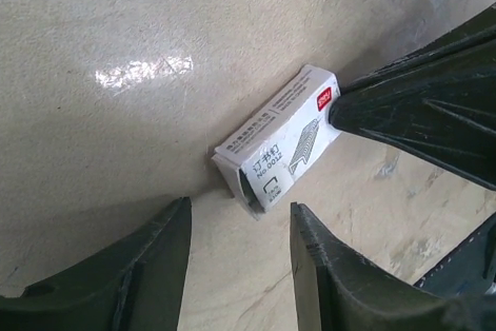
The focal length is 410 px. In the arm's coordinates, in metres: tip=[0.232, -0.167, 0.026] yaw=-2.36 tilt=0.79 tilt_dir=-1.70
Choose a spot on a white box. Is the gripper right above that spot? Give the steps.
White box: pixel (284, 137)
Going straight down, the gripper lands at: (212, 189)
Error right in the image ≈ 0.025 m
Error up in the image ≈ 0.021 m
Image right, in the arm's axes = (cos(yaw), sin(yaw)) = (cos(-2.36), sin(-2.36)) = (-0.710, -0.704)
Image up, in the arm's axes = (-sin(yaw), cos(yaw)) = (0.704, -0.710)
Move = error right · image right + error up · image up = 0.025 · (-0.710, -0.704) + 0.021 · (0.704, -0.710) = (-0.003, -0.033) m
Goal = tip + move = (0.232, -0.167) + (-0.003, -0.033) = (0.229, -0.200) m
Distance to move = √((-0.003)² + (-0.033)²) = 0.033 m
Lined up (within 0.02 m)? 0.033 ≥ 0.02, so no
